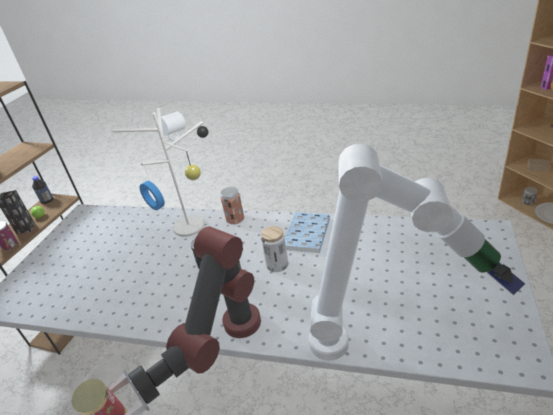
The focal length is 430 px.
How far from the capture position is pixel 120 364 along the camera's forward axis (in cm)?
214.5

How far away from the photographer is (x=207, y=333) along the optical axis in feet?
3.492

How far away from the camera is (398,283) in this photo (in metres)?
1.398

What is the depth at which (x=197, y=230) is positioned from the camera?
1.746 meters

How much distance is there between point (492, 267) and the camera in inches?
38.70

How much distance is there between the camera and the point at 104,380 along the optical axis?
6.821 ft

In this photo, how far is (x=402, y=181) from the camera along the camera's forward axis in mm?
910

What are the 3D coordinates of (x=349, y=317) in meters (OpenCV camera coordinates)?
(0.220, 0.333, 1.313)

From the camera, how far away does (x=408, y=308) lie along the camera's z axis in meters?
1.312

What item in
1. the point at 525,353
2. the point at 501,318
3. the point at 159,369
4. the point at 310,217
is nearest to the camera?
the point at 159,369

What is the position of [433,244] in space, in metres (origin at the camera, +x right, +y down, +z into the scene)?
(0.549, 0.130, 1.525)

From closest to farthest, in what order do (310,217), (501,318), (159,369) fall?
(159,369)
(501,318)
(310,217)

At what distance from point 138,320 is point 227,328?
0.324 metres

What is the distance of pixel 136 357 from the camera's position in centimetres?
216.6

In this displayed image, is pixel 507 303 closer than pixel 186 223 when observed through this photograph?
Yes

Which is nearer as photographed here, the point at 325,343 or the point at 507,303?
the point at 325,343

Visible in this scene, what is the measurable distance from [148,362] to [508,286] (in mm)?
1716

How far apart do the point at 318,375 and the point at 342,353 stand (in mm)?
838

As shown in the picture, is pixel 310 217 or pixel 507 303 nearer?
pixel 507 303

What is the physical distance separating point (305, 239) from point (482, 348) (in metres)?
0.672

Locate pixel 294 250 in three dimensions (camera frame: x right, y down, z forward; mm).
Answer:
(67, 155, 1589)

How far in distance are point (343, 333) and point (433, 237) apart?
0.553m

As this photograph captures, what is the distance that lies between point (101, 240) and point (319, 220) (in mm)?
898
